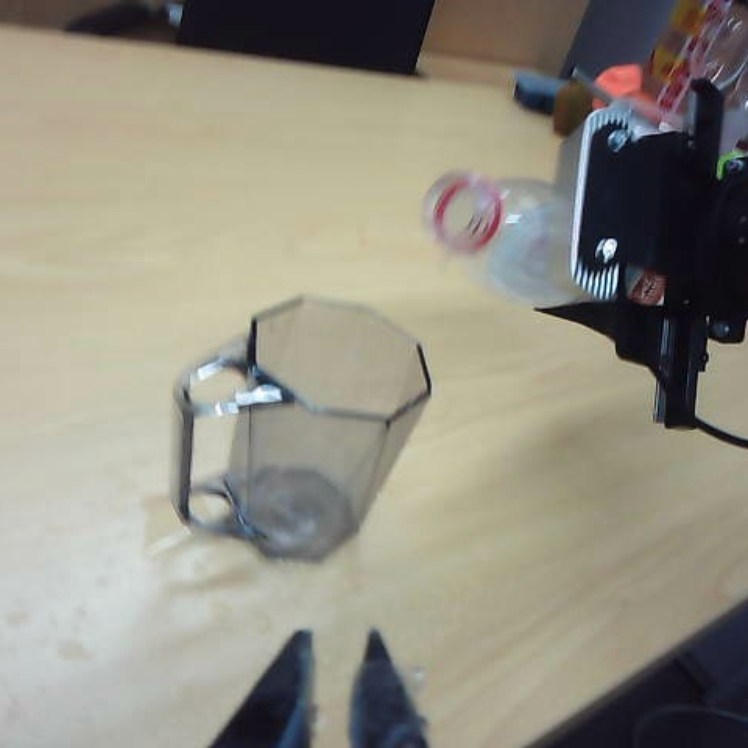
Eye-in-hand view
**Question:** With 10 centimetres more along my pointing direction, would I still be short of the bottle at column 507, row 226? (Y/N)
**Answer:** Y

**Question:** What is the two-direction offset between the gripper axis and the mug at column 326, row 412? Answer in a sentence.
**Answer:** The gripper should go 2.3 centimetres to the left and 6.3 centimetres down.

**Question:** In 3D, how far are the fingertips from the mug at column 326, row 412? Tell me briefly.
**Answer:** 17.7 centimetres in a straight line.

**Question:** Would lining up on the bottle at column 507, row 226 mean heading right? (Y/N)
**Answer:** Y

